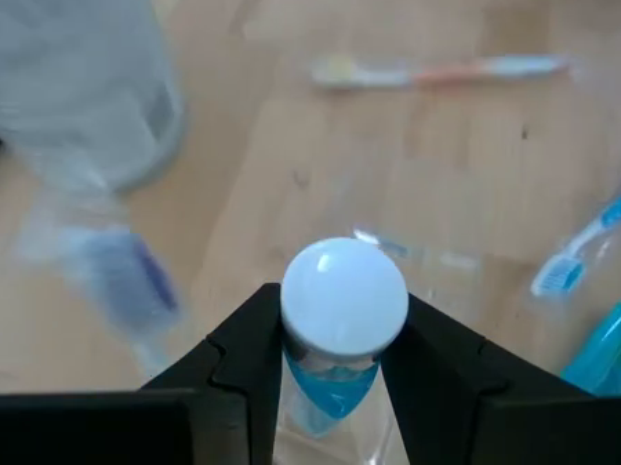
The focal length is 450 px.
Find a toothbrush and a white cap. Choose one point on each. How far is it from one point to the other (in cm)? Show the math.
Toothbrush: at (341, 72), depth ≈ 31.5 cm
White cap: at (344, 287), depth ≈ 7.7 cm
Difference across the image ≈ 12.0 cm
Depth difference = 31.5 − 7.7 = 23.8 cm
Distance = √(difference across the image² + depth difference²) = √(12.0² + 23.8²) = 26.7 cm
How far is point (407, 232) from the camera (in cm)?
26.4
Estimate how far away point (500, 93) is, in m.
0.306
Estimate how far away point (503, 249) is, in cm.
25.8
